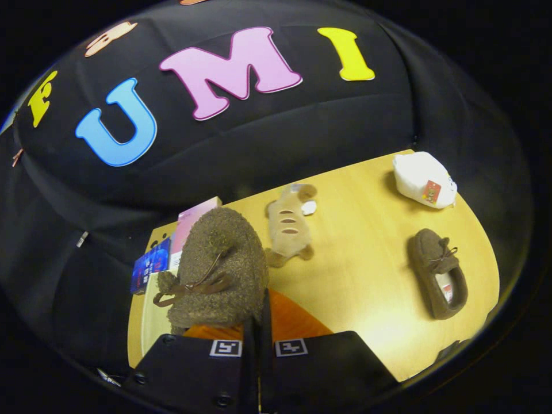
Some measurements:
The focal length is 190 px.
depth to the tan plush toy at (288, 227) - 43.2 centimetres
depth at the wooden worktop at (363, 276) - 34.4 centimetres
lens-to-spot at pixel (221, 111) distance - 49.0 centimetres
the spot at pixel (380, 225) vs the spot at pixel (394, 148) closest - The spot at pixel (380, 225)
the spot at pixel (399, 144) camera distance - 69.0 centimetres
